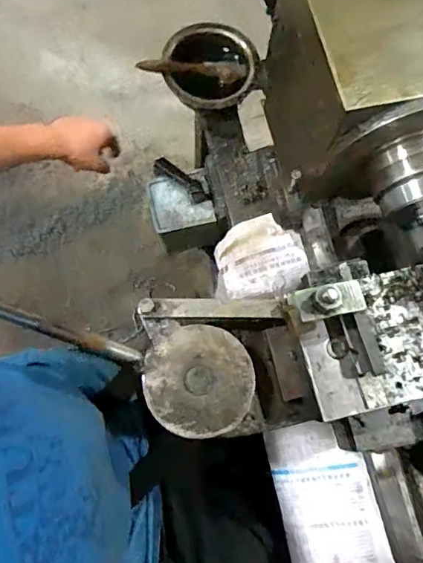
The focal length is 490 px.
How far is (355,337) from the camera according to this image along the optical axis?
1.341 feet

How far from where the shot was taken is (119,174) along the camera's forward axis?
1.453m

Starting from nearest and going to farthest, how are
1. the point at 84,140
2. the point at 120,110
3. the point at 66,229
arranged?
the point at 84,140 → the point at 66,229 → the point at 120,110

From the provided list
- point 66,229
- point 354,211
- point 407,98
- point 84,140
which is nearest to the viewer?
point 407,98

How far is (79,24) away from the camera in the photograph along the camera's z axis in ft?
4.948

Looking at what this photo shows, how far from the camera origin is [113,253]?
4.517ft

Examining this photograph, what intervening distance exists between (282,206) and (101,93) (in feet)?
4.017

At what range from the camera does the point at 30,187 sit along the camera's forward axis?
1434 millimetres

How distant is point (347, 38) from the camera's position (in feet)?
1.259

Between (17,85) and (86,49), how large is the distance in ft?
0.920

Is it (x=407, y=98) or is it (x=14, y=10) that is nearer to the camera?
(x=407, y=98)

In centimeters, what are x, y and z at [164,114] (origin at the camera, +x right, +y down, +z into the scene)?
(-14.9, -53.0, 153.4)

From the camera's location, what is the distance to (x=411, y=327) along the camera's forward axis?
16.84 inches

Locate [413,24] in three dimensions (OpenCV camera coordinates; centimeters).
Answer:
(16.6, -21.2, 39.7)

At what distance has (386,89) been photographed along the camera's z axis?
1.244ft

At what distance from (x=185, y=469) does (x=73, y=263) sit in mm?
911

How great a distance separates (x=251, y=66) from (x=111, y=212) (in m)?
0.861

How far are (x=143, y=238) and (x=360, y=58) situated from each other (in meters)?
1.044

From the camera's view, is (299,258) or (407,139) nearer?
(407,139)

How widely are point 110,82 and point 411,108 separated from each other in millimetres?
1365

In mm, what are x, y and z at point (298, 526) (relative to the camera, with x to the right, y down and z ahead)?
(100, 281, 561)

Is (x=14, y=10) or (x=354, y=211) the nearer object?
(x=354, y=211)

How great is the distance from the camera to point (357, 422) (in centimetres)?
46.2
